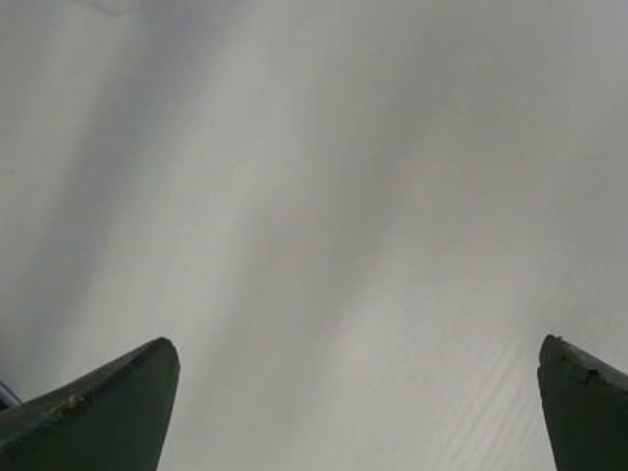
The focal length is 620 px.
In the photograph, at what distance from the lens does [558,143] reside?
1.086ft

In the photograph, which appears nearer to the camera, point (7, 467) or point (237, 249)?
point (7, 467)

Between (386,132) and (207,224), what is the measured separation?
0.484ft

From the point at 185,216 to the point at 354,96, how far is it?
15.4 centimetres

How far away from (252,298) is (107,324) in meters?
0.138

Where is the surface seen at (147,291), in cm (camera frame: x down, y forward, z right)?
(4.3, 47.1, -12.3)

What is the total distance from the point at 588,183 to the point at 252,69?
240 millimetres

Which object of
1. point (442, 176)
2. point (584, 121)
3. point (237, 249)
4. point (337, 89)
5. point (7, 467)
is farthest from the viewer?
point (237, 249)

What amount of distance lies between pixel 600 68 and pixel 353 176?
0.514 ft

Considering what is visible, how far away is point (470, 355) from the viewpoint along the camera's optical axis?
1.129 ft

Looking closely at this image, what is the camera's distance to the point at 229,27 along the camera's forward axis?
1.489 ft

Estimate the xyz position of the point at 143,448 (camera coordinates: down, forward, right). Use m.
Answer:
(0.044, 0.127, -0.035)

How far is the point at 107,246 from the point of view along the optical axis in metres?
0.496

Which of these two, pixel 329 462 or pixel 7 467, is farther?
pixel 329 462

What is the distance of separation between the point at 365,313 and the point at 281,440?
104 millimetres

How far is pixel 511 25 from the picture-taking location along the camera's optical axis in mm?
351

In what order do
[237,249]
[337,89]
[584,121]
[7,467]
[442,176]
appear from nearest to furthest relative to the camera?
[7,467] → [584,121] → [442,176] → [337,89] → [237,249]

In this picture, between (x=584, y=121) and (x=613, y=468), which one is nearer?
(x=613, y=468)

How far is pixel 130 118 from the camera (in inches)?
19.48

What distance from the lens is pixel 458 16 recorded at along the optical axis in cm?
36.7

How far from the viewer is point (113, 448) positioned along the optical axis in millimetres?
112

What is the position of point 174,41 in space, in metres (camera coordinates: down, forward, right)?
(-0.145, 0.479, -0.103)

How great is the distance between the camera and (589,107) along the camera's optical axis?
0.324 m
